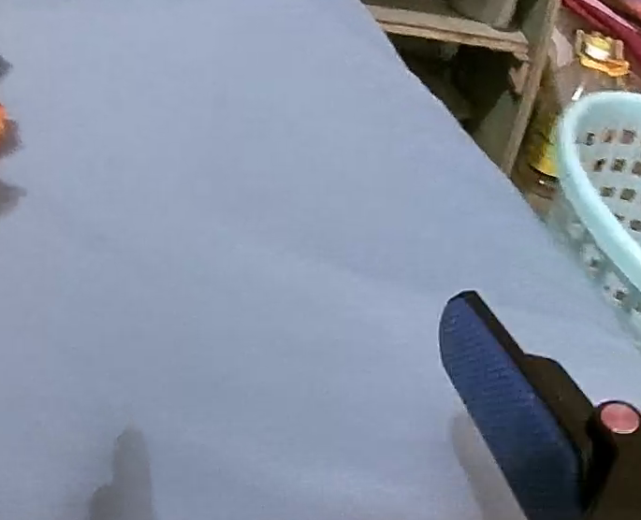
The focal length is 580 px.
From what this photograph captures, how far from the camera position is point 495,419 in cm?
9.7

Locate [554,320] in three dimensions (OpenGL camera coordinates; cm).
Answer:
(10.3, -3.0, -23.9)

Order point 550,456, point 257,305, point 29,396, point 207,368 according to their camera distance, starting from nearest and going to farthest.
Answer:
1. point 550,456
2. point 29,396
3. point 207,368
4. point 257,305

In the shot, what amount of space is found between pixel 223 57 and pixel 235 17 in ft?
0.239

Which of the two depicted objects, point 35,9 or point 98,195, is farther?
point 35,9

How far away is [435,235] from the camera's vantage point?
269 millimetres

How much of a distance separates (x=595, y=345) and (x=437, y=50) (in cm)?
101.0

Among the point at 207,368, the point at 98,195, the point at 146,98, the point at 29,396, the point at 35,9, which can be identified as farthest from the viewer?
the point at 35,9

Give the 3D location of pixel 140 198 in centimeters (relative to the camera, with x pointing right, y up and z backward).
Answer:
(-8.4, 2.8, -25.9)

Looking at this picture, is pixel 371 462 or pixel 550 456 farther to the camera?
pixel 371 462

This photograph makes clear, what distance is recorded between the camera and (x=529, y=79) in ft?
2.767

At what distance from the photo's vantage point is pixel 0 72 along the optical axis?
320 millimetres

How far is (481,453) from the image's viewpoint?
192 mm

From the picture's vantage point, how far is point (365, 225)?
26.7 cm

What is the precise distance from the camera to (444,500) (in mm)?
179

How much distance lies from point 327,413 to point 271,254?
79mm

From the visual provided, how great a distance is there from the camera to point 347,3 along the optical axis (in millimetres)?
519

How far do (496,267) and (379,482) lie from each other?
118 millimetres

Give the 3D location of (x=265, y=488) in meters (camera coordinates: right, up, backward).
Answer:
(-0.014, -0.074, -0.174)

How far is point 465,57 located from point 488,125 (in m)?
0.182

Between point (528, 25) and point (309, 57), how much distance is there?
593mm

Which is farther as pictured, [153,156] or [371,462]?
[153,156]

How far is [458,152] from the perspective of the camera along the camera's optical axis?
0.321 metres
